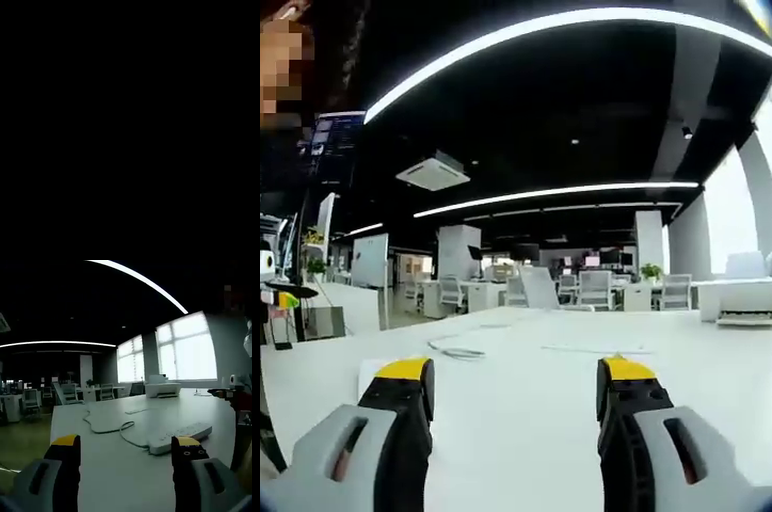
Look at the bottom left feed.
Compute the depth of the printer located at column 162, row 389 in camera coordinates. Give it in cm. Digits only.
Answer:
124.9
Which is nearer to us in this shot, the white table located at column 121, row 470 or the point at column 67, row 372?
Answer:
white table located at column 121, row 470
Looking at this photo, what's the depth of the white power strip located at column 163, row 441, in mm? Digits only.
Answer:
255
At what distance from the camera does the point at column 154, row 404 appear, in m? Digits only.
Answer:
0.898
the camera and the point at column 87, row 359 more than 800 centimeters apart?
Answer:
no
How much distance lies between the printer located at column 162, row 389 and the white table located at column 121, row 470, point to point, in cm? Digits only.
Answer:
115.1
